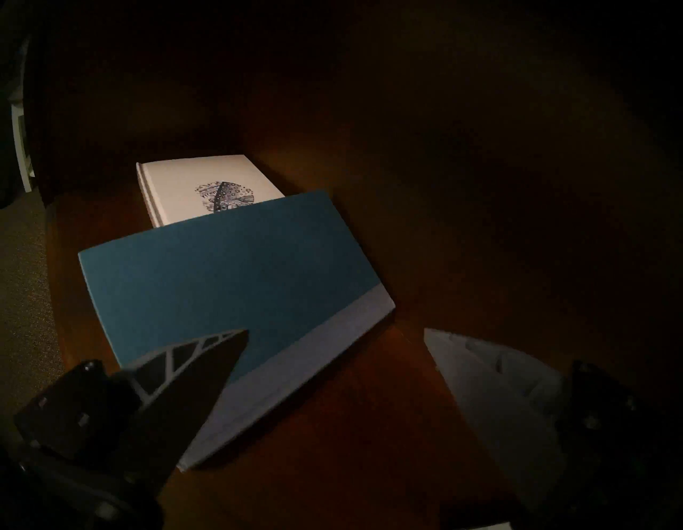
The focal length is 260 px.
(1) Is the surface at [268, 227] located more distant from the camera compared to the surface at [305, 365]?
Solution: yes
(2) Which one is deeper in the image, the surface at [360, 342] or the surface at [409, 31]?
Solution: the surface at [360, 342]
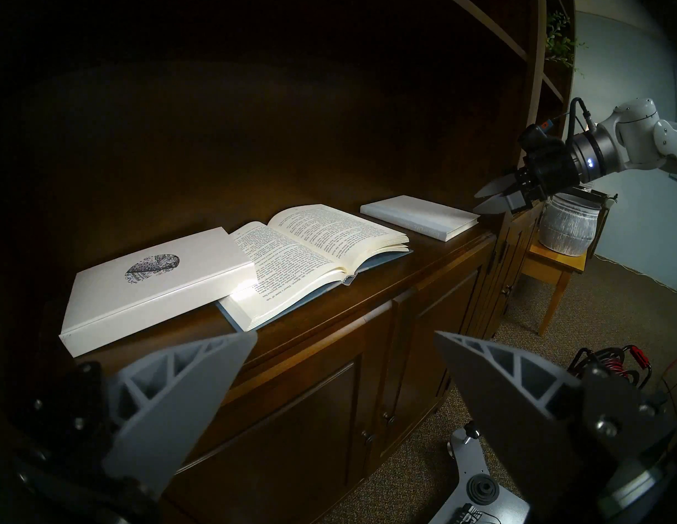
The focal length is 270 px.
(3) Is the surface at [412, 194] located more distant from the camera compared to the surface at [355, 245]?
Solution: yes
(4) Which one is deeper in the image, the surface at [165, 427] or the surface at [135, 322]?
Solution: the surface at [135, 322]
